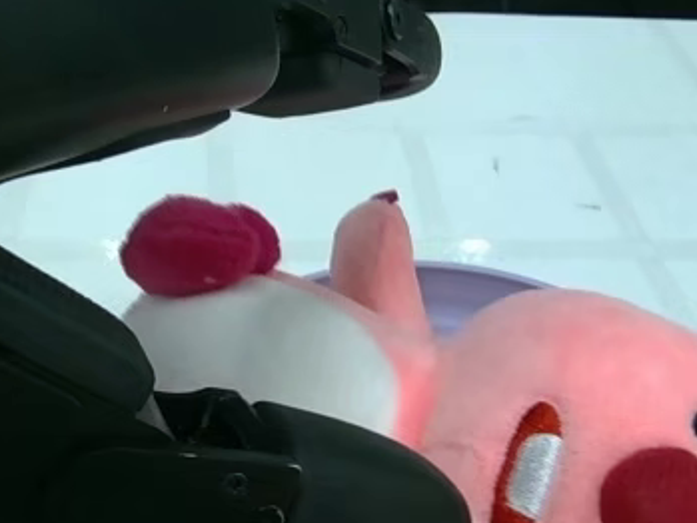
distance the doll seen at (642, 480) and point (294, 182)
Approximately 247 millimetres

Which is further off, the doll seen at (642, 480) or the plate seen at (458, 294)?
The plate

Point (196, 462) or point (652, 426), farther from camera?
Point (652, 426)

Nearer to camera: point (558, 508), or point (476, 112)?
Point (558, 508)

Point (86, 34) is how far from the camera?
Approximately 68 millimetres

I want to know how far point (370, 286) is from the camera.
Approximately 200 millimetres

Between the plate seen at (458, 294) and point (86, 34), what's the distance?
Approximately 234 millimetres

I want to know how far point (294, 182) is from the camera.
Approximately 360 millimetres

